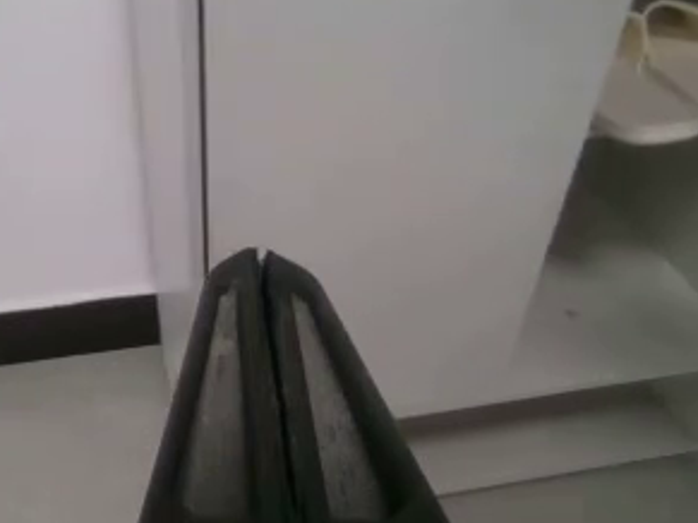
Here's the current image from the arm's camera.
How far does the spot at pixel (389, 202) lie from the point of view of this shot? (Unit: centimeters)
Around 46 centimeters.
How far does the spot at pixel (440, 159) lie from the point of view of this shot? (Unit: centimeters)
Around 46 centimeters.
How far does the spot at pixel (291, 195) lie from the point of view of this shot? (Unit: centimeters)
Around 44 centimeters.
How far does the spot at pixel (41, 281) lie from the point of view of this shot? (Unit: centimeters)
Around 69 centimeters.
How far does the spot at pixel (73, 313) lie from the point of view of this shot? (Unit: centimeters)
Around 72 centimeters.
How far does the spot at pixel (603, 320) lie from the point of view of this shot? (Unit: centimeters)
Around 71 centimeters.
